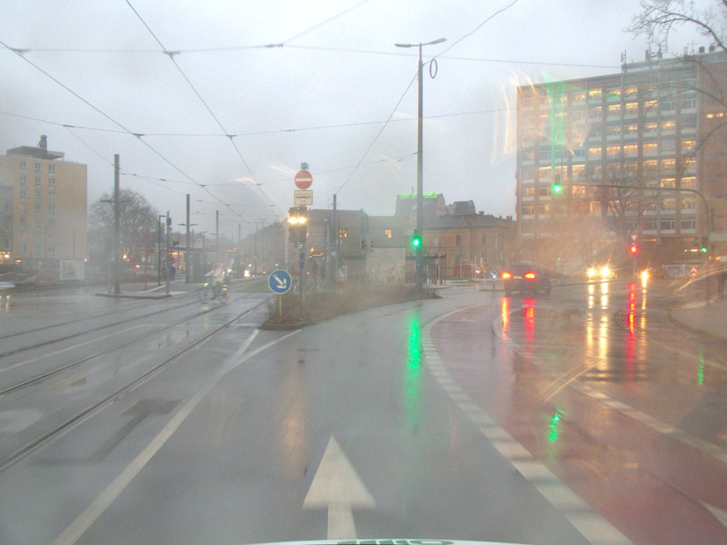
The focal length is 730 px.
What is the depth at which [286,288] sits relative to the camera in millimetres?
18819

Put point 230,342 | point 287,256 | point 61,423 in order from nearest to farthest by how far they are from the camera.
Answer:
point 61,423 → point 230,342 → point 287,256

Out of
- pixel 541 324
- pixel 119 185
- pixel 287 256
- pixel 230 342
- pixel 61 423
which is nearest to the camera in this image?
pixel 61 423

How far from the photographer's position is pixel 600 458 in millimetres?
6304

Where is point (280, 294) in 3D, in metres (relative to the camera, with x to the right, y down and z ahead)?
(-2.13, 0.53, 18.80)

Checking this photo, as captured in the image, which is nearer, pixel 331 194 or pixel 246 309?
pixel 246 309

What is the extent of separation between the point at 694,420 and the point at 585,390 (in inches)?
82.9

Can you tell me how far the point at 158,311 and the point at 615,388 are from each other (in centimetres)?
1180

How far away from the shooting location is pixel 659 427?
760cm

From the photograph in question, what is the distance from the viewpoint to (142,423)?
24.7ft

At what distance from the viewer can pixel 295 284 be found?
18.8 meters

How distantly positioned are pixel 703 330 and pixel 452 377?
476 inches

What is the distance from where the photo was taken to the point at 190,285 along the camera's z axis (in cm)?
1845

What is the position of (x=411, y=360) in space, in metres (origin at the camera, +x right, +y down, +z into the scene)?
(1.21, 2.14, 18.65)

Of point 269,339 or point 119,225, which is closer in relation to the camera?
point 269,339

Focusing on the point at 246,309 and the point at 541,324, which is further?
the point at 541,324

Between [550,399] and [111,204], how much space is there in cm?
3461

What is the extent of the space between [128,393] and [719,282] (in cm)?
3839

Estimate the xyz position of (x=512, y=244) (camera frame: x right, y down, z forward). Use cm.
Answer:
(924, -165, 4561)

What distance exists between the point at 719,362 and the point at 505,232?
32230mm

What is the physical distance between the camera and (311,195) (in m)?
23.0

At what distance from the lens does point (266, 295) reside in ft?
61.5

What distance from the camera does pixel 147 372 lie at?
1122 cm
